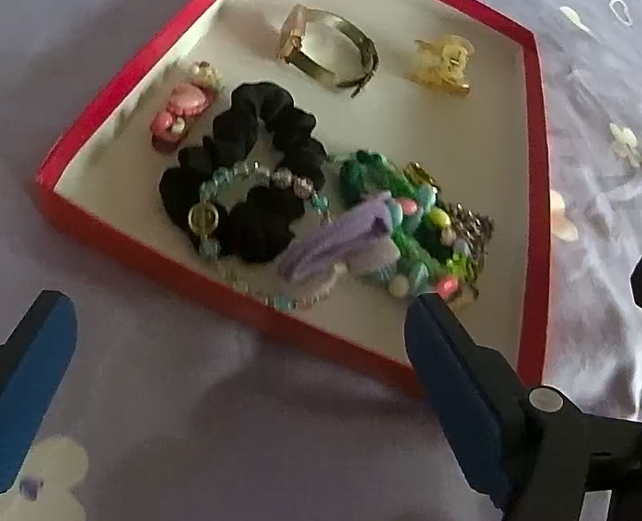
The z-distance from the camera to point (x=589, y=13) is 42.3 centimetres.
The z-distance from the camera to point (x=532, y=458) is 7.0 centimetres.
The z-distance from the camera to point (x=375, y=232) is 19.4 centimetres.
